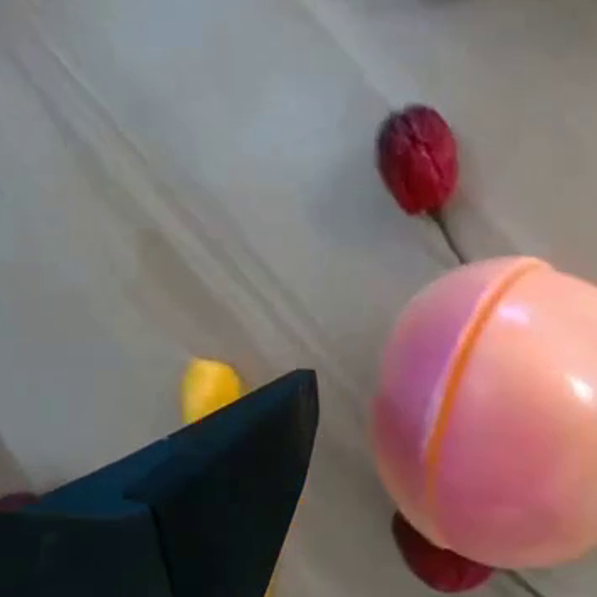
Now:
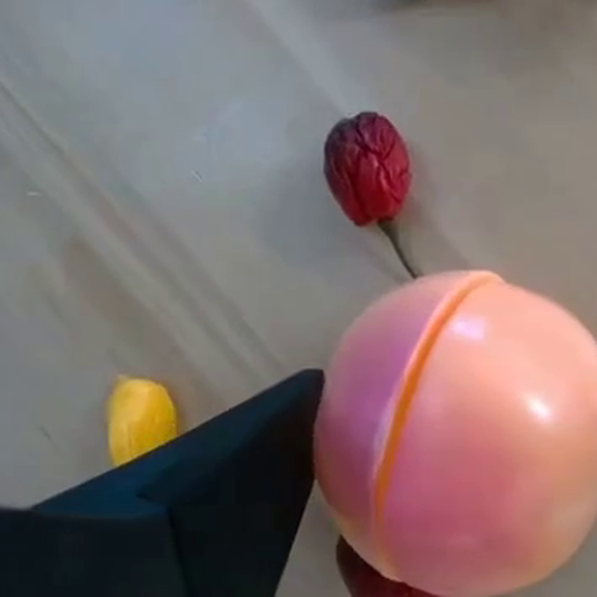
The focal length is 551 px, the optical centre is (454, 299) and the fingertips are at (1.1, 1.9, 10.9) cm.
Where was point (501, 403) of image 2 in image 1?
[545, 386]
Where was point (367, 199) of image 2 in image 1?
[417, 189]
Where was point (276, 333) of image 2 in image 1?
[332, 317]
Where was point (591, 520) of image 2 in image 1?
out of view
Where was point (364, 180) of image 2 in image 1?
[414, 172]
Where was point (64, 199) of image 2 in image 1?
[139, 194]
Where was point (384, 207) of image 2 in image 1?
[433, 197]
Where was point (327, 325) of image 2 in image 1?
[381, 309]
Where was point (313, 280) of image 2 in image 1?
[366, 265]
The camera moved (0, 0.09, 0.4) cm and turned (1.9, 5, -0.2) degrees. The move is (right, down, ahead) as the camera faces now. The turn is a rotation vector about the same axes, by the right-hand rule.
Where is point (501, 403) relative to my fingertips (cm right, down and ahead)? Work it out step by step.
Same point in image 1: (545, 386)
Lens distortion: small
Without the rotation = (545, 386) rotated by (-1.9, -5, 0.2) degrees = (496, 404)
Parallax in x = 496 − 501 = -5 px, too small to triangulate
Estimated depth ≈ 7.7 cm
Right of the camera = (x − centre x) × depth / focal length = (501 − 454) × 7.7 / 551 = 0.7 cm
Down from the camera = (y − centre y) × depth / focal length = (403 − 299) × 7.7 / 551 = 1.5 cm
From the fingertips = (right, down, depth) − fingertips = (0.7, 1.5, 7.7) − (1.1, 1.9, 10.9) = (-0.4, -0.4, -3.2) cm
Between the fingers? maybe
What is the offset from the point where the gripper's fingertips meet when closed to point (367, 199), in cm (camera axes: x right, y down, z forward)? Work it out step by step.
Same point in image 1: (417, 189)
Lens distortion: small
Without the rotation = (417, 189) rotated by (-1.9, -5, 0.2) degrees = (369, 207)
Parallax in y = 207 − 199 = 8 px, too small to triangulate
Estimated depth ≈ 10.7 cm
Right of the camera = (x − centre x) × depth / focal length = (367 − 454) × 10.7 / 551 = -1.7 cm
Down from the camera = (y − centre y) × depth / focal length = (199 − 299) × 10.7 / 551 = -1.9 cm
From the fingertips = (right, down, depth) − fingertips = (-1.7, -1.9, 10.7) − (1.1, 1.9, 10.9) = (-2.8, -3.8, -0.2) cm
Between the fingers? no
